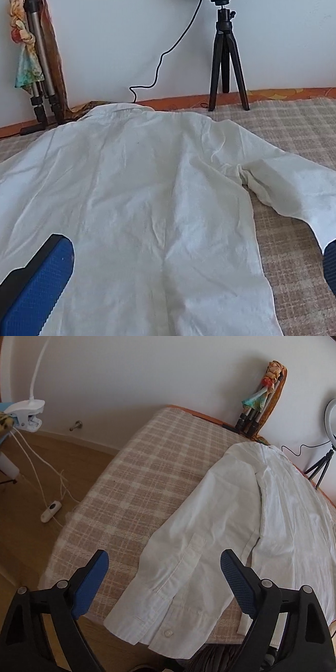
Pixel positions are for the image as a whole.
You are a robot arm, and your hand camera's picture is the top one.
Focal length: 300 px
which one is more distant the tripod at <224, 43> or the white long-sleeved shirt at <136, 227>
tripod

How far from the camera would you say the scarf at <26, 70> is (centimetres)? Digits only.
59.4

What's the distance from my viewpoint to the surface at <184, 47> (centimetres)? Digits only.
62.4

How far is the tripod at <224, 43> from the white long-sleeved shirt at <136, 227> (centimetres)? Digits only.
39.5

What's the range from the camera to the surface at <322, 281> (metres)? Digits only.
0.269

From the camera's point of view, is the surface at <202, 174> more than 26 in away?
nope

